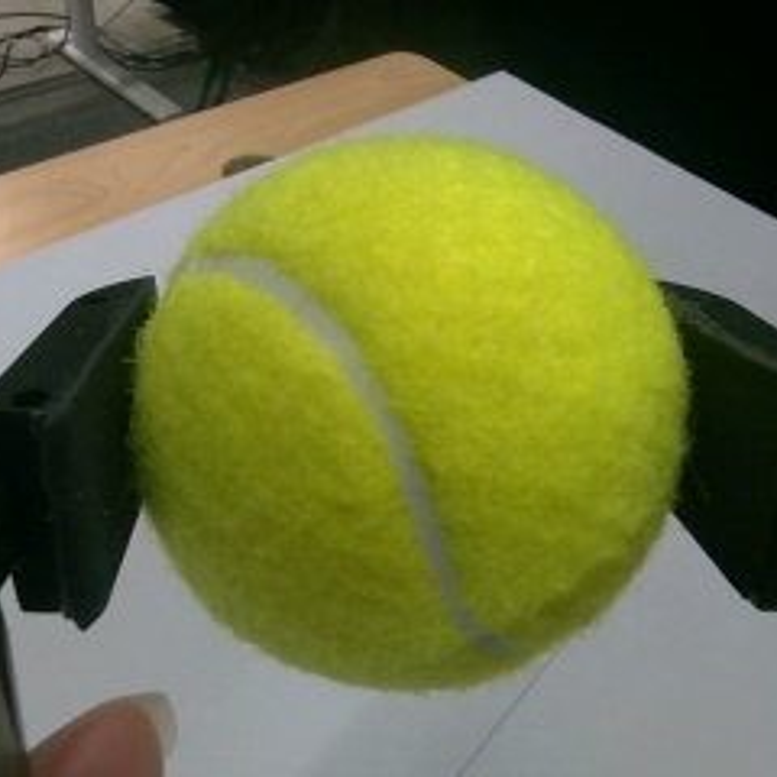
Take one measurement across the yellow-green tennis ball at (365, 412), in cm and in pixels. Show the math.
Physical size ≈ 6.6 cm
Opposite edges: (137, 412), (684, 412)
Size in pixels = 684 - 137 = 547 px
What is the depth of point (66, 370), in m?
0.082
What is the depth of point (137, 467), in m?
0.092
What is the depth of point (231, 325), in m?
0.075
